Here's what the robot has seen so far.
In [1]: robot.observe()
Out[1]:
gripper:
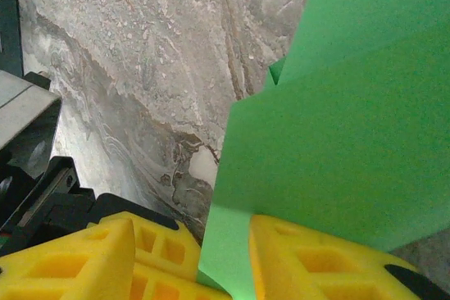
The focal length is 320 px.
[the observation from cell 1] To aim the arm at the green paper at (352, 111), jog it 0.034 m to the right and 0.043 m up.
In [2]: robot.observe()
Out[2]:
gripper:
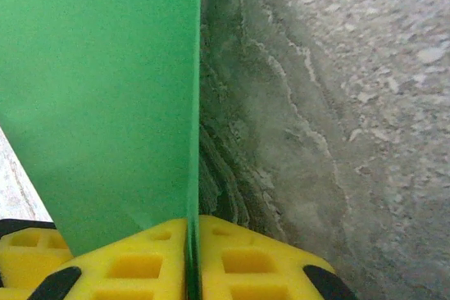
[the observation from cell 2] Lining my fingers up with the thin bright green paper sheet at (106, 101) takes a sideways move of 0.028 m to the left.
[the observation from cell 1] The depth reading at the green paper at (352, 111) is 0.068 m.
